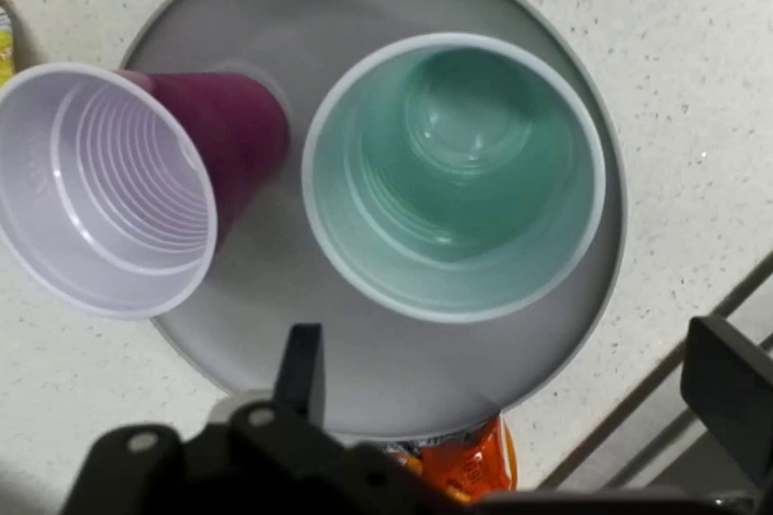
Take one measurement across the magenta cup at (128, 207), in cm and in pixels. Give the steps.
Real size ≈ 9.0 cm
Edge pixels: (122, 316), (136, 74)
Size in the image = √((136 − 122)² + (316 − 74)²) = 242 px
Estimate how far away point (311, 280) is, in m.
0.368
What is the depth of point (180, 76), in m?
0.264
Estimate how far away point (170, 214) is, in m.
0.305
